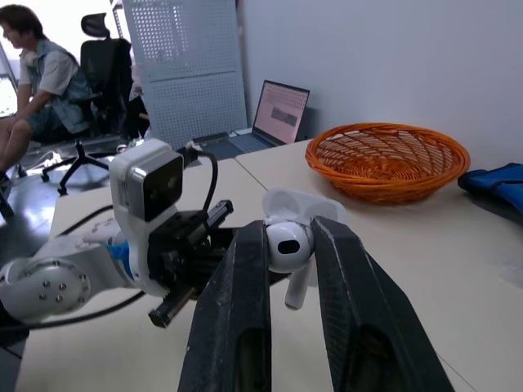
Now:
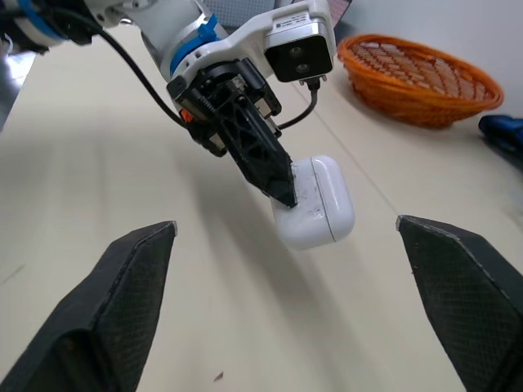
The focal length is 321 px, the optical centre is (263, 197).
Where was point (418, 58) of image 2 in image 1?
[382, 134]
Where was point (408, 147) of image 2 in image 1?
[397, 233]
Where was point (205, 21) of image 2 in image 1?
moved
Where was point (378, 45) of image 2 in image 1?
[342, 134]
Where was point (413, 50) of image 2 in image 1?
[374, 129]
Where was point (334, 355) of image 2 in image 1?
out of view
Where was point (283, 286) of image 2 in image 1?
out of view
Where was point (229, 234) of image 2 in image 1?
out of view
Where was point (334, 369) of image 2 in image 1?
out of view
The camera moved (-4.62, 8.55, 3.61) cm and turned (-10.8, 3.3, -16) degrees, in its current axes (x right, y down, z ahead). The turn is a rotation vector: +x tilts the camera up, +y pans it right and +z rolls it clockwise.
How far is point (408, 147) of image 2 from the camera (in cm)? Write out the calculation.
In image 1: (397, 233)
Lens distortion: small
Without the rotation = (397, 233) rotated by (10.8, -3.3, 16) degrees = (368, 205)
Disparity in y = 205 − 147 = 58 px
Pixels from centre = 205 − 197 = 8 px
Depth = (focal length × move down − pixels from centre × move ahead) / disparity = (321 × 8.55 − 8 × 3.61) / 58 = (2744.55 − 28.88) / 58 = 2715.67 / 58 = 46.8 cm
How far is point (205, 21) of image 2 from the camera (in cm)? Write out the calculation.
In image 1: it moved, so can't triangulate
Estimated depth ≈ 21.7 cm
